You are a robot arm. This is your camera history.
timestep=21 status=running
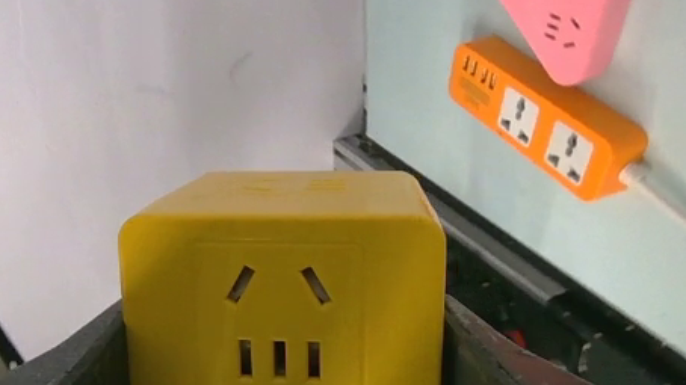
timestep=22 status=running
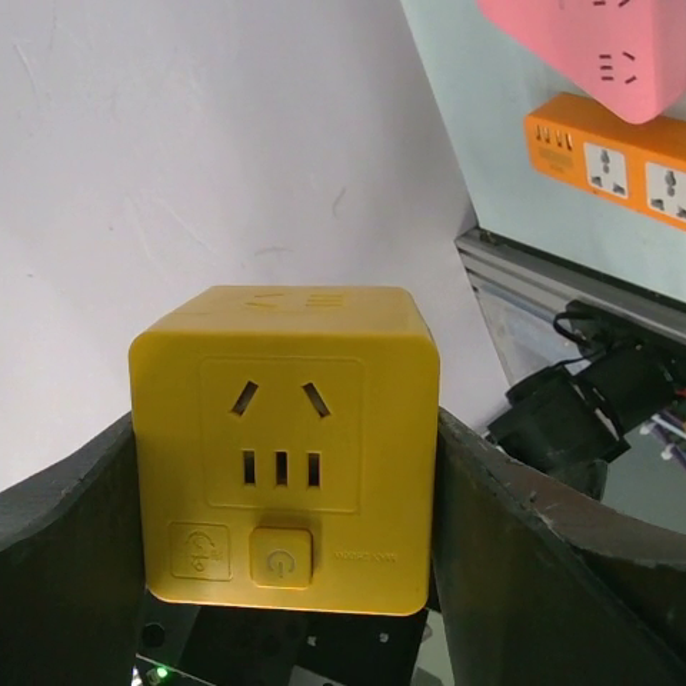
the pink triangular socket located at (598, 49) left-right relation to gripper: right
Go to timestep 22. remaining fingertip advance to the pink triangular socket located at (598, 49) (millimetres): 262
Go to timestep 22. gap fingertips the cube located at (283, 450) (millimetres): 30
